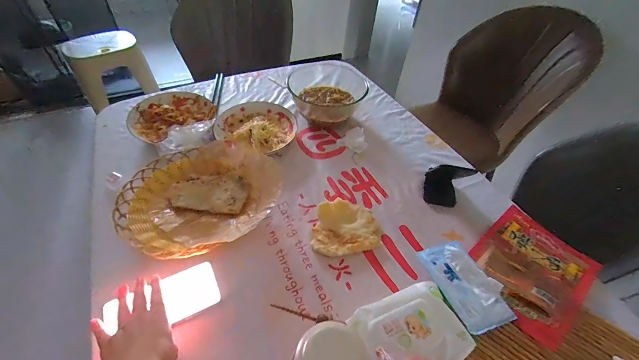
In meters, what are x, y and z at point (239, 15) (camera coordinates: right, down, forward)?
(-0.325, -0.664, 1.222)

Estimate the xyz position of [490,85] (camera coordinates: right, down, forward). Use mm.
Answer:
(609, -335, 1064)

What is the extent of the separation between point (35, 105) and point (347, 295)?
8.718 feet

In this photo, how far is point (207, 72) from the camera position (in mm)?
1360

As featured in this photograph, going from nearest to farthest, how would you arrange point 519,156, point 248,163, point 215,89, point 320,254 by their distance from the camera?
point 320,254
point 248,163
point 215,89
point 519,156

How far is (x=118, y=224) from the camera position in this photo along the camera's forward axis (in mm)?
527

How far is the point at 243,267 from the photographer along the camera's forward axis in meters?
0.525

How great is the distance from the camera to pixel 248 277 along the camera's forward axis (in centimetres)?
51.6

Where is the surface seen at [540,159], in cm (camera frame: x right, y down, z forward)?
(63.1, -5.9, 85.0)

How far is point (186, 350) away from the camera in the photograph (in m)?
0.439

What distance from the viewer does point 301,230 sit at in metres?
0.575

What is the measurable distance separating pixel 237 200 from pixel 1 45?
2299 millimetres

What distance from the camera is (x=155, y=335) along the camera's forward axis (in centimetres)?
37.6

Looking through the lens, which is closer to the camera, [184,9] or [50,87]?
[184,9]

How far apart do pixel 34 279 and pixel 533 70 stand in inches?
84.77

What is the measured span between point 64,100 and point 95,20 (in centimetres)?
75.0

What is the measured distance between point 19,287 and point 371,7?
2663 millimetres

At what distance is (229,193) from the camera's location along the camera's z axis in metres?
0.590

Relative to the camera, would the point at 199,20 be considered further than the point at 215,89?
Yes

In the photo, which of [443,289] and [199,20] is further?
[199,20]

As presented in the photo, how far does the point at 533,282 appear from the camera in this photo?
0.513 meters

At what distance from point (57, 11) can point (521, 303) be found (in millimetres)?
2459

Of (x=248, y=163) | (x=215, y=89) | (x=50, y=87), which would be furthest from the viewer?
(x=50, y=87)
